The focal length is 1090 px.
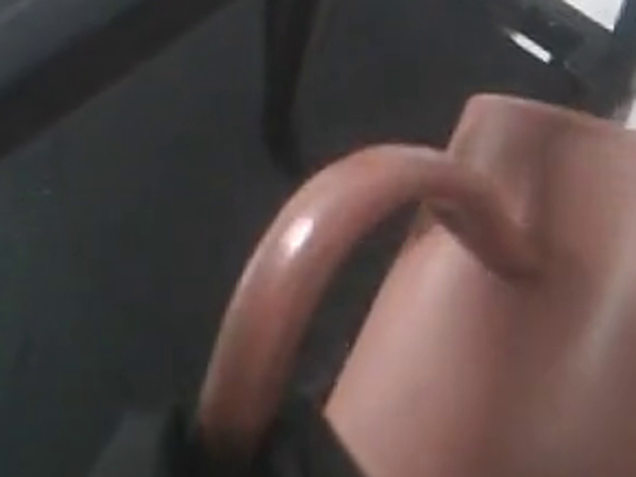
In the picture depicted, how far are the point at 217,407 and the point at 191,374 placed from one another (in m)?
0.146

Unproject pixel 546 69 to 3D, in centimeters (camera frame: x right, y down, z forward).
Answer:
(6.1, -4.6, 30.1)

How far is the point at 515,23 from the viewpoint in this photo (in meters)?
0.305

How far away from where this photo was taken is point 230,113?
0.292 m

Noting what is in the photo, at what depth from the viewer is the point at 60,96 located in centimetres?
12.0

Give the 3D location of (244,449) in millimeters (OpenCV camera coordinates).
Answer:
(-7, 20, 104)

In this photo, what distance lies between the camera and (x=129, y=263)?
26.8 centimetres

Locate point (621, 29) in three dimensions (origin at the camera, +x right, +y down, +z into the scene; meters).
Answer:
(0.072, -0.050, 0.268)

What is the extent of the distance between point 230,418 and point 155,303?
159 mm

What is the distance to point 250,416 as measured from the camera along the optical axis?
0.347 feet

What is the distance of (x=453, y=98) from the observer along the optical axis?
29.6 cm

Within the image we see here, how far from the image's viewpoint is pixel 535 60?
0.302 metres

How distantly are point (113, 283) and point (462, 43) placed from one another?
119mm

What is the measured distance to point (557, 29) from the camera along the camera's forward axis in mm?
297

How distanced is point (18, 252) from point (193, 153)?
5.2 centimetres

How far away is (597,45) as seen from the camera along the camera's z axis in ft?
0.933
